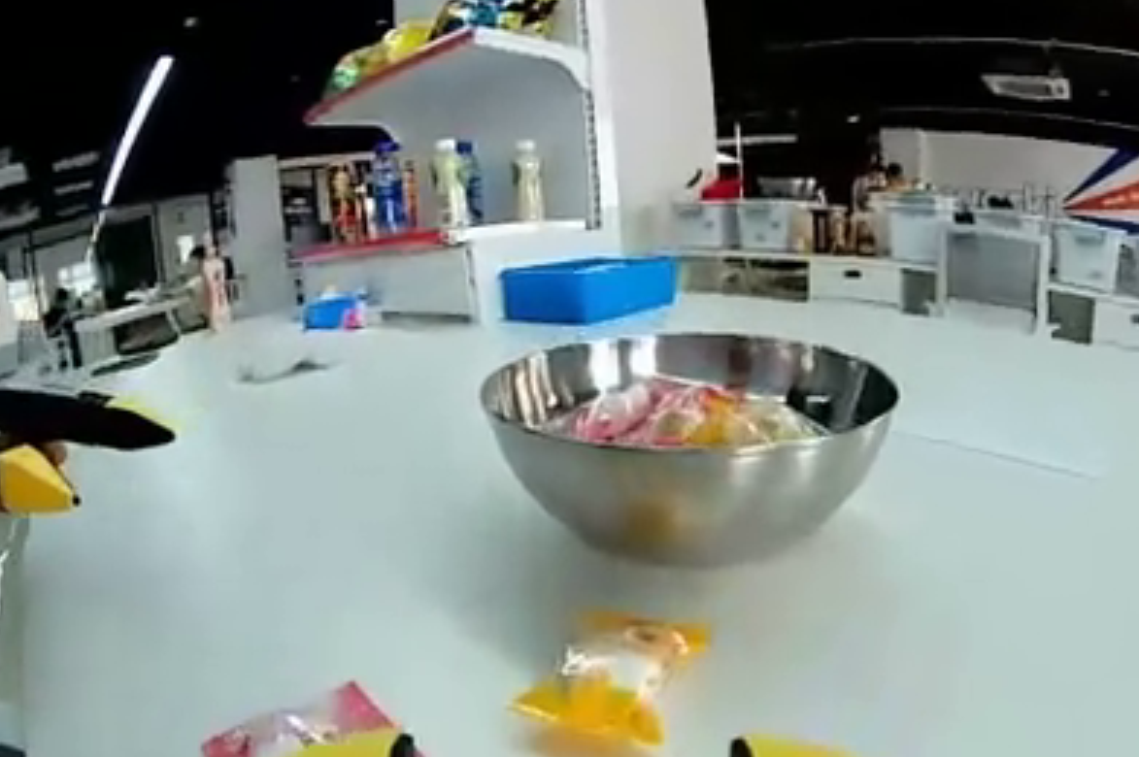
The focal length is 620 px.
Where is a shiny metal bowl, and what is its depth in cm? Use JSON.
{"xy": [688, 473], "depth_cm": 21.0}
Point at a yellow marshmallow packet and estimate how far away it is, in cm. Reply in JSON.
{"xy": [613, 685], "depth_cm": 20.0}
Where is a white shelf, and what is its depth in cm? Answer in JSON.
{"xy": [502, 155], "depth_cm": 124.9}
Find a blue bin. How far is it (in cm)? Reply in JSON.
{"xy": [592, 292], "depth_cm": 94.6}
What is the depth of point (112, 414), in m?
0.276
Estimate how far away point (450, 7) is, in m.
0.924
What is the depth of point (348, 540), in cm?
34.6
